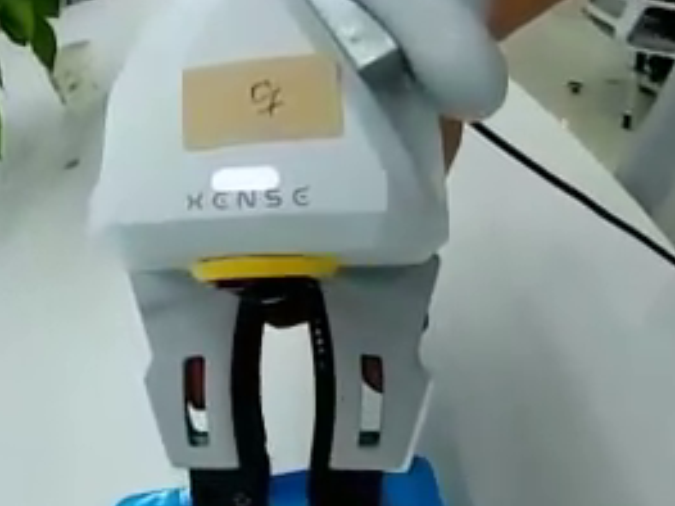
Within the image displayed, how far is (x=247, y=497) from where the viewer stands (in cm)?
14.7

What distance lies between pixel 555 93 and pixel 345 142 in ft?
7.95

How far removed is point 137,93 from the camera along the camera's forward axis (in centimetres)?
8.4

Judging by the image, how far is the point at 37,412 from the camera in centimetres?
27.5

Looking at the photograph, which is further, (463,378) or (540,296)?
(540,296)

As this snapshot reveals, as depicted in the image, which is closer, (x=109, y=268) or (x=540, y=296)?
(x=540, y=296)

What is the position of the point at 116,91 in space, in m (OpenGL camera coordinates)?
(-0.037, 0.029, -0.087)

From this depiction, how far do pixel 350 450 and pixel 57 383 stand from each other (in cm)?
22.6

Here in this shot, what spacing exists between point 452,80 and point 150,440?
0.790 feet

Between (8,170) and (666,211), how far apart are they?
65.4cm

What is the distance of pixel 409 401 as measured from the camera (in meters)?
0.15

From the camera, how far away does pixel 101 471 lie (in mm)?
244

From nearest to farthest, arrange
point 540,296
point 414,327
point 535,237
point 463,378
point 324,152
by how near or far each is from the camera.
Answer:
point 324,152, point 414,327, point 463,378, point 540,296, point 535,237

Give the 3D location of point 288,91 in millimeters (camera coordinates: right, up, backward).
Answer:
(-7, 26, -83)

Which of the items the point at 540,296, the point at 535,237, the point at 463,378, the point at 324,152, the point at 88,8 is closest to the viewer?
the point at 324,152

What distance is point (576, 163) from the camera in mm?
433

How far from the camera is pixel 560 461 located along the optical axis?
234 mm

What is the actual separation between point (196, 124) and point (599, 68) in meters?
2.87

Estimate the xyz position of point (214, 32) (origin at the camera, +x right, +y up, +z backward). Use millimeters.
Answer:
(-20, 38, -86)

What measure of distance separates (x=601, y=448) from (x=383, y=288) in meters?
0.17

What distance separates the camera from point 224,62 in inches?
3.31

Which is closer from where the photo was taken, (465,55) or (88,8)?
(465,55)

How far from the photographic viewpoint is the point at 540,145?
1.493 ft
